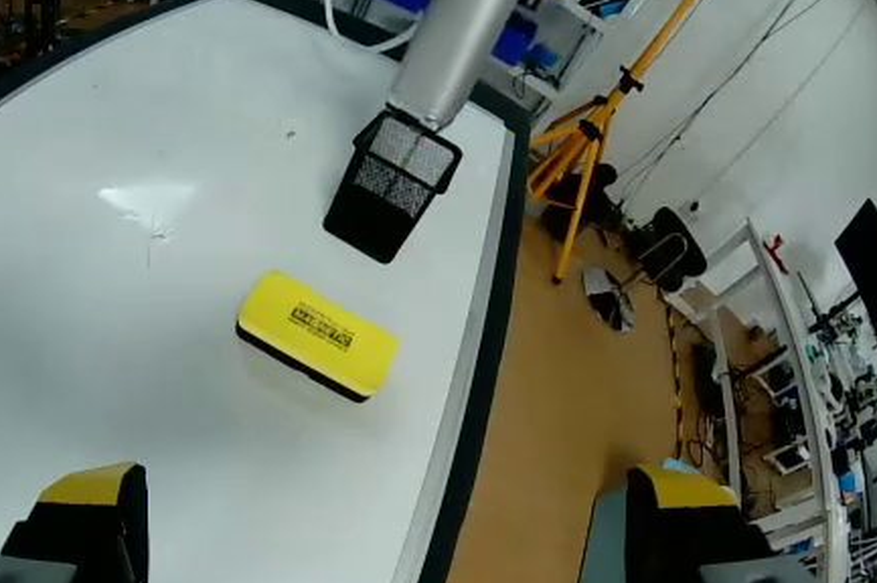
Tip to tip, the yellow eraser measures about 0.108 m.
The estimated depth of the yellow eraser from the camera is 0.283 m.
